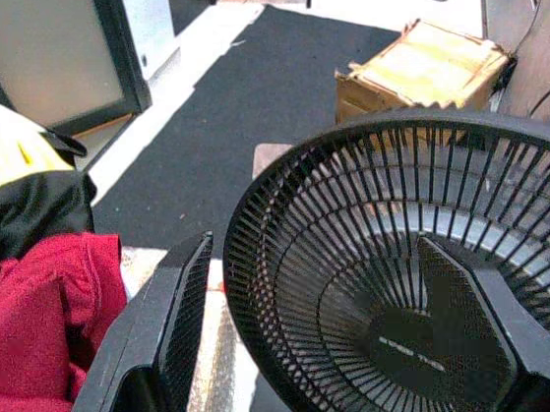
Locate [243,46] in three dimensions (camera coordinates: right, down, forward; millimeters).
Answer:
(-104, -528, 1285)

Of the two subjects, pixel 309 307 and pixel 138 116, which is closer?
pixel 309 307

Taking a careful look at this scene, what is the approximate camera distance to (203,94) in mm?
1135

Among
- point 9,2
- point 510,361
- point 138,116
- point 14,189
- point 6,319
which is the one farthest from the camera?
point 138,116

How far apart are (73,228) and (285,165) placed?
0.490ft

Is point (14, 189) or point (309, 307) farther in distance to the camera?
point (309, 307)

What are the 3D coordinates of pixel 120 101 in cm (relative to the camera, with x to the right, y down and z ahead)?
(-41.0, -27.7, 103.5)

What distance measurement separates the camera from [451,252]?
0.095 m

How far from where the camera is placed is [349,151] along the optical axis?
0.226 metres

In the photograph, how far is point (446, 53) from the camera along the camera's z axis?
3.111ft

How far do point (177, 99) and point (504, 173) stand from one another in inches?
41.10

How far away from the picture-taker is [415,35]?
3.268 feet

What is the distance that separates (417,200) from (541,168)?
61 mm

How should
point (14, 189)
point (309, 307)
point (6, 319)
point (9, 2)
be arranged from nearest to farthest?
point (6, 319) < point (14, 189) < point (309, 307) < point (9, 2)

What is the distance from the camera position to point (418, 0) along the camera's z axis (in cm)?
152.6

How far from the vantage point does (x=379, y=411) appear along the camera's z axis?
1.096 ft

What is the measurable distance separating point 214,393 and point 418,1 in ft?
5.229

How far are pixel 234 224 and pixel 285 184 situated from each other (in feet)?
0.193

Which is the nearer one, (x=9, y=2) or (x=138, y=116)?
(x=9, y=2)

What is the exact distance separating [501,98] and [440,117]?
3.098ft

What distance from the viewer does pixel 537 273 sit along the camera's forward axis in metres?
0.217

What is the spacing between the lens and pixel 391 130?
20.8 centimetres

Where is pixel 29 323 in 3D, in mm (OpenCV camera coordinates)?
(-122, 59, 197)
